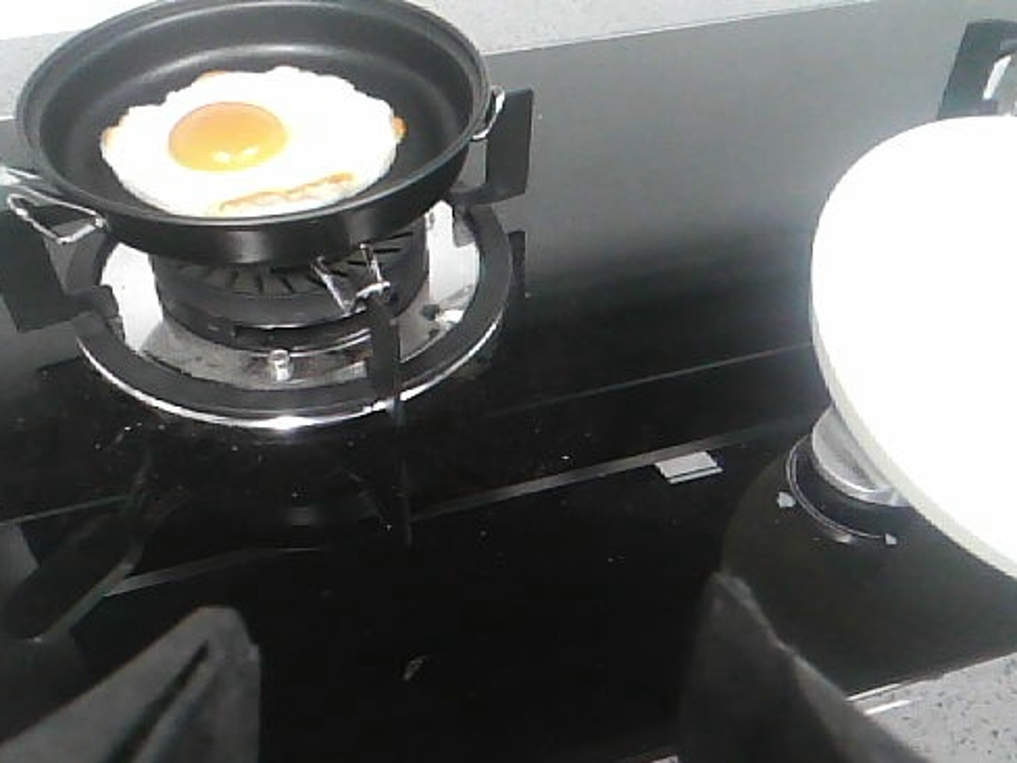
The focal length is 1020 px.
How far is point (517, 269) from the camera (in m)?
0.435
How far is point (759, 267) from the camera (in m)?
0.436
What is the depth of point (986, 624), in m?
0.318
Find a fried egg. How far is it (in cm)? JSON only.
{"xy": [280, 140], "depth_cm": 36.6}
